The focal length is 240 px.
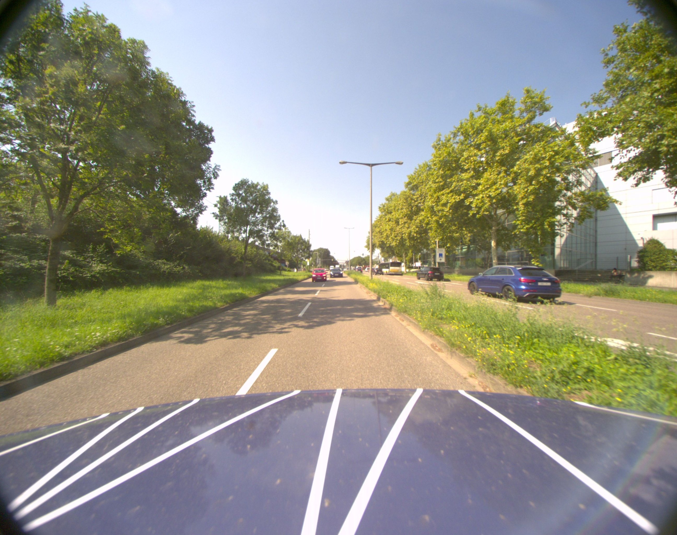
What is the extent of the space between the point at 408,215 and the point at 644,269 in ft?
78.4

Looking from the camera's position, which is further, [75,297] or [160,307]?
[75,297]

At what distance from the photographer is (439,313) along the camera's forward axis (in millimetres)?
6351

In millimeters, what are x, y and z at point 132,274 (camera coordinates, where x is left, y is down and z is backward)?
(11470, 257, -13125)

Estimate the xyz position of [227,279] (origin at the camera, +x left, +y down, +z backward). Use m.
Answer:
(10.41, 0.87, -22.04)

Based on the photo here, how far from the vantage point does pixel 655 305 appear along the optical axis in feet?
31.8

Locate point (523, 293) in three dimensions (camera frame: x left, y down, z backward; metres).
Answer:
(-7.28, 0.91, -9.40)

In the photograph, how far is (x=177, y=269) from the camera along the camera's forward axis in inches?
677

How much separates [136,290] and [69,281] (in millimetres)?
2620

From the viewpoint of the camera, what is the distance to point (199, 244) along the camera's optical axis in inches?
813

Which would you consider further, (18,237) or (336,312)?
(18,237)

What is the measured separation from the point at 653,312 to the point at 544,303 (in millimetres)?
4531

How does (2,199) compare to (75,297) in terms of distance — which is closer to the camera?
(2,199)

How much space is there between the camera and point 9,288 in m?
8.17

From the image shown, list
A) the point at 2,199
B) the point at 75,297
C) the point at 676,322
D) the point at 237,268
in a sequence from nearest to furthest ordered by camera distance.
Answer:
1. the point at 2,199
2. the point at 676,322
3. the point at 75,297
4. the point at 237,268

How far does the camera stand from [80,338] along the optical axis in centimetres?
477

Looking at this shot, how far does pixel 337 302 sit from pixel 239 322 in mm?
4835

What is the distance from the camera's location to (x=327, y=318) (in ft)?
25.6

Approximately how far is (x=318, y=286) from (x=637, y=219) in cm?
5073

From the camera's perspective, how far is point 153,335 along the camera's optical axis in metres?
5.69

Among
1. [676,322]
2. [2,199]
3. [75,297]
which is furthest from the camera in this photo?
[75,297]

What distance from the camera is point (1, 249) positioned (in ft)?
31.1

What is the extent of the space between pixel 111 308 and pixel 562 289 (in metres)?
15.7
